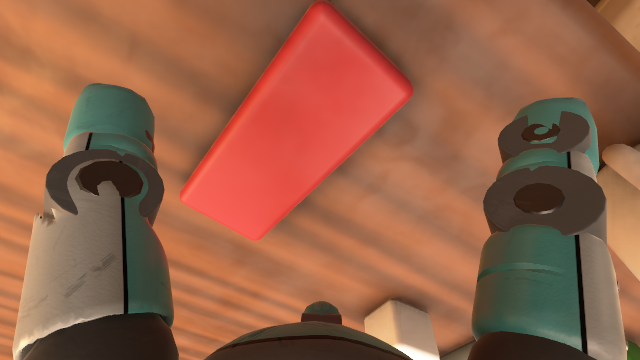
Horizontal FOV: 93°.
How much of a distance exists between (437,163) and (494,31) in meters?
0.072

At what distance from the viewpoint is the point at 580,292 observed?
5.3cm

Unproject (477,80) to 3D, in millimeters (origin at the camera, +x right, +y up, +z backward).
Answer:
(78, 49, -150)

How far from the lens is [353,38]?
0.409 feet

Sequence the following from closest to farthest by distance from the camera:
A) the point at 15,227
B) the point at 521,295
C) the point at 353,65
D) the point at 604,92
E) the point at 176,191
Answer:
the point at 521,295 < the point at 353,65 < the point at 604,92 < the point at 176,191 < the point at 15,227

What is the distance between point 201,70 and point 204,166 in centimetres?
5.0

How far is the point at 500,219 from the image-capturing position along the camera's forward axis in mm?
70

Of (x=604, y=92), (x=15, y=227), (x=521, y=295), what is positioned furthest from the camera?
(x=15, y=227)

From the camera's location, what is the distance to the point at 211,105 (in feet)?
0.536

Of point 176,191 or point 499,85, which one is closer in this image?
point 499,85

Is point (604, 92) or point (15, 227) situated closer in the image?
point (604, 92)

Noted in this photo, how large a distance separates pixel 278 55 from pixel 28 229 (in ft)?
0.802

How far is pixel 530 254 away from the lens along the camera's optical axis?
0.198 feet

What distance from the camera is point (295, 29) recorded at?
127mm

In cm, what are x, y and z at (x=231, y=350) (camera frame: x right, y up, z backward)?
(-0.9, -1.8, -3.2)

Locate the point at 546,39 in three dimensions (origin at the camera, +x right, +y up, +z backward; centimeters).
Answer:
(10.3, 6.4, -13.7)

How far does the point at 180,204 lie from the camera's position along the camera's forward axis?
20.8 centimetres

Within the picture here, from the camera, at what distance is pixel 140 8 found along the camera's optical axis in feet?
0.448

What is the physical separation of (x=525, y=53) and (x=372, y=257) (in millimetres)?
160

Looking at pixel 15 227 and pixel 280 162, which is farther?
pixel 15 227

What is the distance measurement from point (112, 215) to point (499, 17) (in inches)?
6.34

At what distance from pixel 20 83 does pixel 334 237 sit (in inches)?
7.98

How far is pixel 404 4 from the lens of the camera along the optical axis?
0.131m
